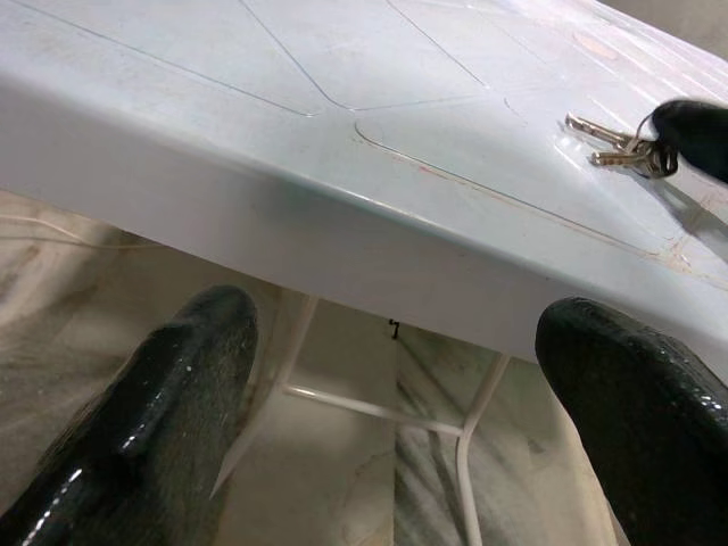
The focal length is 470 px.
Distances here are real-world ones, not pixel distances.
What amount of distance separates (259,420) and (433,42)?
2.136 feet

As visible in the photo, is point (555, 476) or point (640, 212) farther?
point (555, 476)

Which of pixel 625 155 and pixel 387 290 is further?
pixel 625 155

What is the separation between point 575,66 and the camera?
1.147 feet

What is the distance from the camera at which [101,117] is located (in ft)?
0.393

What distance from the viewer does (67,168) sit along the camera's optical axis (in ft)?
0.416

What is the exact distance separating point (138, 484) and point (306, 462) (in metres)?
0.813

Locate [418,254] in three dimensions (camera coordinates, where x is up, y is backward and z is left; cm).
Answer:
(0.5, -13.9, -1.5)

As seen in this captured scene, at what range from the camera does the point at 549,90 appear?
0.279 m

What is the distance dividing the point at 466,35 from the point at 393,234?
0.227m

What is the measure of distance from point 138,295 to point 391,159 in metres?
0.875

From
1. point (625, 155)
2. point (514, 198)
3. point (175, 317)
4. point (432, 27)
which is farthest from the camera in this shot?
point (432, 27)

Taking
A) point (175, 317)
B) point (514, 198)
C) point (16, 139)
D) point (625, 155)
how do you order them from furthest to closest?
point (625, 155), point (514, 198), point (16, 139), point (175, 317)

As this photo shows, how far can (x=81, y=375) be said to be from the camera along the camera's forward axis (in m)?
0.788

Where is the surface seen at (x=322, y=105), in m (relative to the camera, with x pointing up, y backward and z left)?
(0.058, -0.161, 0.016)

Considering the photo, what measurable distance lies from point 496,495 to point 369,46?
874mm

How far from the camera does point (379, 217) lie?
0.435ft

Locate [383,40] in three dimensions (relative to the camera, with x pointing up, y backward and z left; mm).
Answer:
(117, -234, -8)

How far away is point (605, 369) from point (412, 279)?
7.2 cm

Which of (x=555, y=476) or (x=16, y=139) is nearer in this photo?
(x=16, y=139)

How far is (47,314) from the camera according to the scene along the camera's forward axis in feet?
2.702

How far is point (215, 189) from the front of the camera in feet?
0.422

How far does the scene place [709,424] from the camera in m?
0.059
